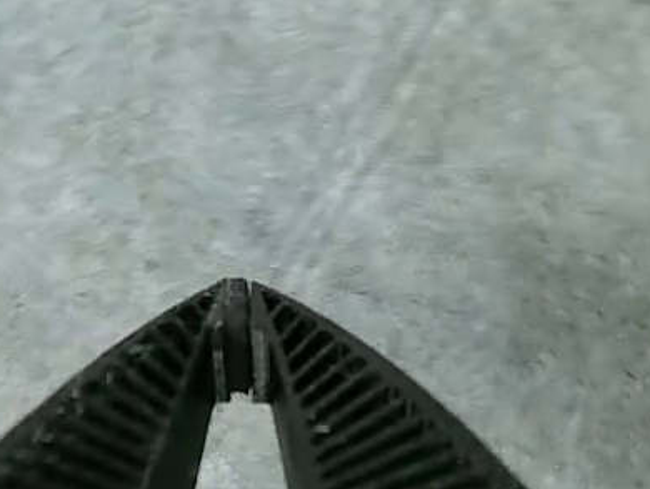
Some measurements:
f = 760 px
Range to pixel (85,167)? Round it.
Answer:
Approx. 0.23 m.
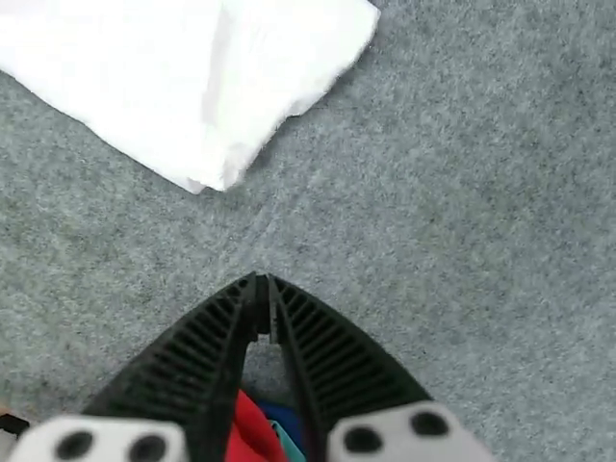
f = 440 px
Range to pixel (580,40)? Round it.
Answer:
Approx. 0.21 m.
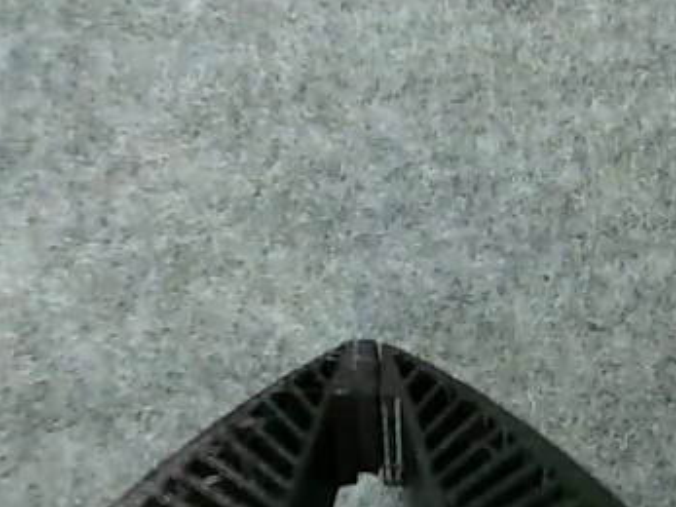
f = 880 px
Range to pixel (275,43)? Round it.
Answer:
Approx. 0.15 m.
